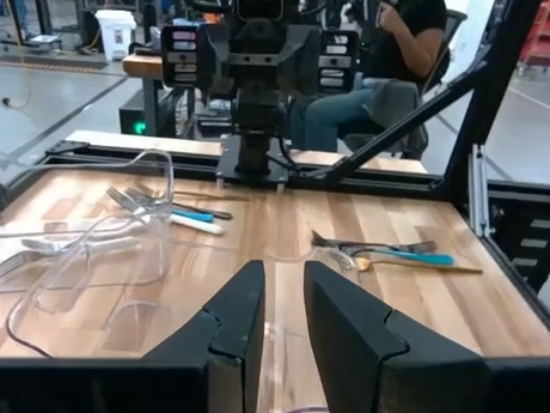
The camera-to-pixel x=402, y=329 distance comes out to 6.7 cm.
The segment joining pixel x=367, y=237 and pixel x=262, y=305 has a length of 52.7 cm.
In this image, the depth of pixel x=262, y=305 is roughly 8.3 cm.
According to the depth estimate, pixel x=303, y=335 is 41.2 cm from the camera.
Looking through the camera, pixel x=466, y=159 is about 66.5 cm away.
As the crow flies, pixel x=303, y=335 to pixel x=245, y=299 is 35.6 cm.
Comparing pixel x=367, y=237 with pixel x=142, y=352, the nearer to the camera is pixel x=142, y=352.
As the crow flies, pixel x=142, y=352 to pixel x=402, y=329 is 36.2 cm.
